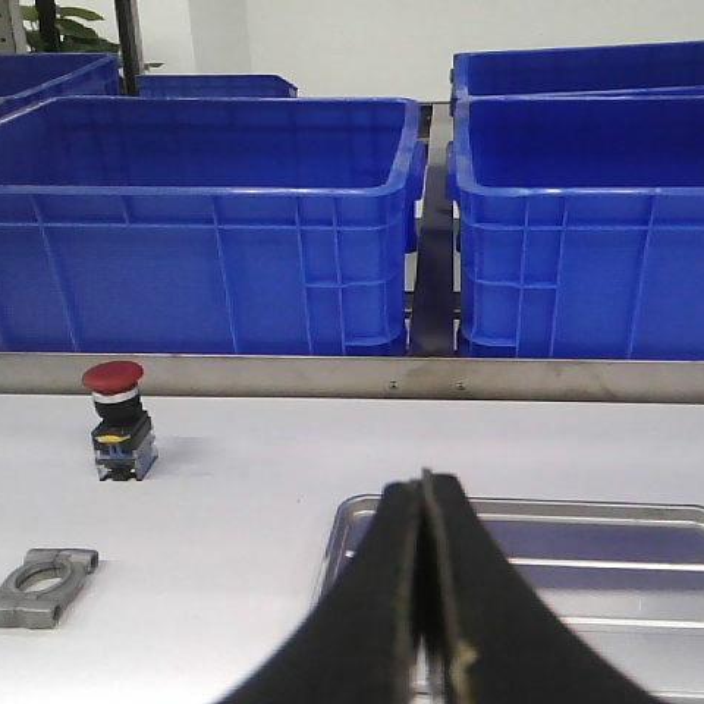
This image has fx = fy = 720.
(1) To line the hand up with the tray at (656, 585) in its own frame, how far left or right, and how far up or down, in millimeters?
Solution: right: 129, then down: 193
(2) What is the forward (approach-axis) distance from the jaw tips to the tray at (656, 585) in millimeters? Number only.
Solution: 224
